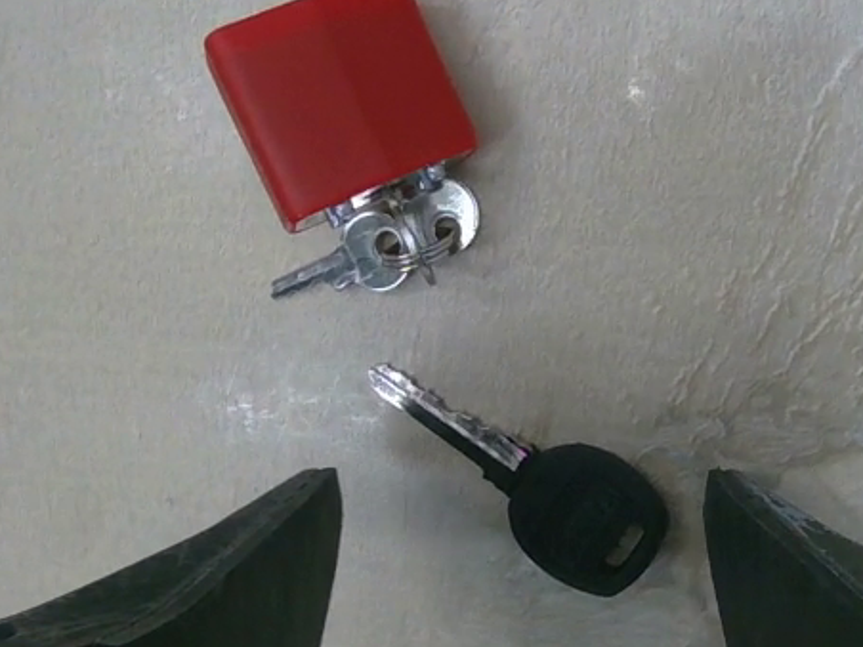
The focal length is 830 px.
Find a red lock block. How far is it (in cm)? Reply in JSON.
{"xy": [346, 107], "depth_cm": 12.6}
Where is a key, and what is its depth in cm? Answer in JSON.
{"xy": [587, 512], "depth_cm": 15.4}
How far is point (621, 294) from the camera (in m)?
0.148
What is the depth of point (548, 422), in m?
0.157
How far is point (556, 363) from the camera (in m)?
0.154
